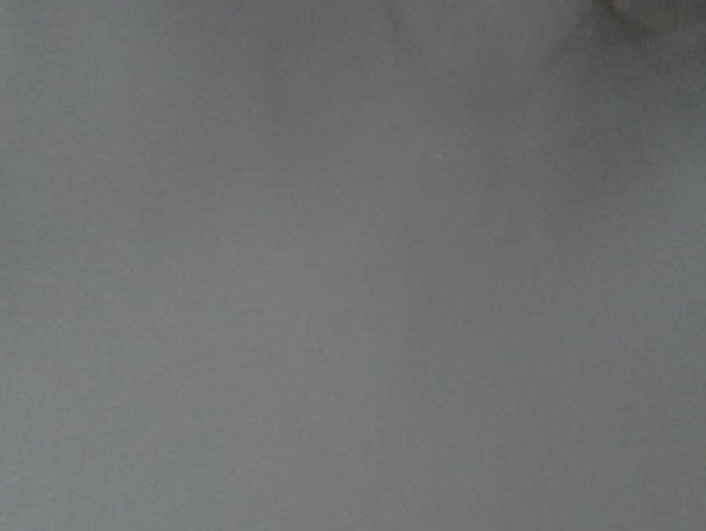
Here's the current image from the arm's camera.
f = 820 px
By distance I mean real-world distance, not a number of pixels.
The distance from pixel <64, 331> to pixel <294, 360> is 10 centimetres.
The distance from pixel <478, 356> to pixel <365, 423> is 5 centimetres.
The distance from pixel <692, 422> to pixel <287, 204> is 19 centimetres.
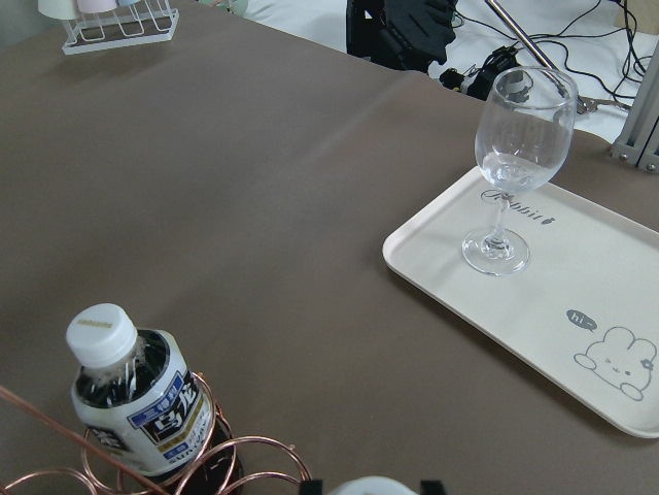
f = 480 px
The distance from pixel <374, 47> to pixel <29, 196> is 61 centimetres.
The distance from pixel <394, 417> to pixel <1, 373> is 39 centimetres.
The distance from pixel <74, 199> to pixel <362, 378> is 48 centimetres.
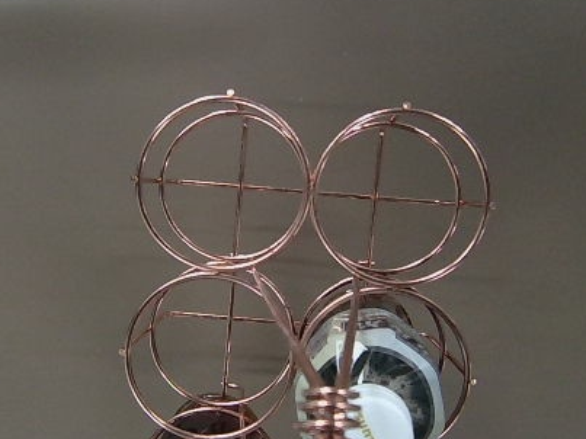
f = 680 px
The distance from pixel <35, 406> to pixel <438, 55> is 42 centimetres.
The distance from pixel <371, 167> to pixel <333, 160> is 3 centimetres.
The distance from pixel <252, 349> to pixel <368, 73> is 23 centimetres.
